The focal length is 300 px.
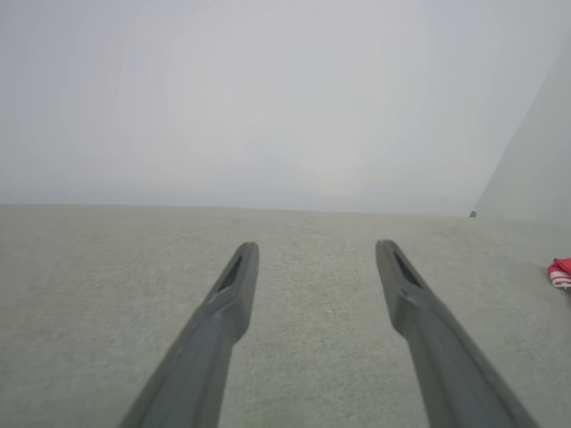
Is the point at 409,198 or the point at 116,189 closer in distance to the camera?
the point at 116,189

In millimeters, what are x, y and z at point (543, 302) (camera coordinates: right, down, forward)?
(259, 90, 265)

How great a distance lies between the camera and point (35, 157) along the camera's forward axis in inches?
16.56

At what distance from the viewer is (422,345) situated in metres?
0.063

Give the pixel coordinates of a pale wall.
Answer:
[235, 100]

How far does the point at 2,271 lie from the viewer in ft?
0.819

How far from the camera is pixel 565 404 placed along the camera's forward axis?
7.15 inches

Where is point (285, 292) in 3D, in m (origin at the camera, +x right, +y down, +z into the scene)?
(0.000, 0.065, 0.249)

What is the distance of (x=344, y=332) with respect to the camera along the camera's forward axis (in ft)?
0.719

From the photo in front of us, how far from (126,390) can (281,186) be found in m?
0.400

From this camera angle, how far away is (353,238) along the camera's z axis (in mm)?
331

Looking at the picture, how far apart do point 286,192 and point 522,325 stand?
39.8 centimetres

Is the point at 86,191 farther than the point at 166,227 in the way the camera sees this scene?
Yes

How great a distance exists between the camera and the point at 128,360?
191mm

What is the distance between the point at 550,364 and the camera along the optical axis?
0.675ft

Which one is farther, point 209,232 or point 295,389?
point 209,232

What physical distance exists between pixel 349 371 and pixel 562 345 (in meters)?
0.197

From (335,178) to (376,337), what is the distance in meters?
0.379
